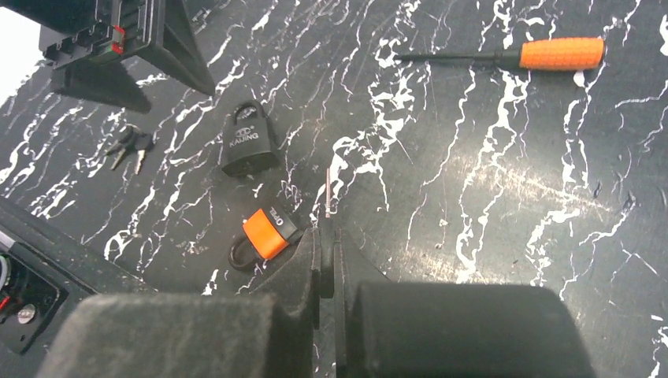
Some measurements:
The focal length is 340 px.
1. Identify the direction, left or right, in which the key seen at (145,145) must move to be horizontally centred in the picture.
Right
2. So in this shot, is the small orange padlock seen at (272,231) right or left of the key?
Right
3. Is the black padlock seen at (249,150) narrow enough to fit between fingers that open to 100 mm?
Yes
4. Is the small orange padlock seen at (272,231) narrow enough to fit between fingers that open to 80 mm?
Yes
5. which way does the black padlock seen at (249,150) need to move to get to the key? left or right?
Left
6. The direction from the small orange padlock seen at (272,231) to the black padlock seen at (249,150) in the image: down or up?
Up
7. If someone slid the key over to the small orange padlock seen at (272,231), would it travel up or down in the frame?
Down
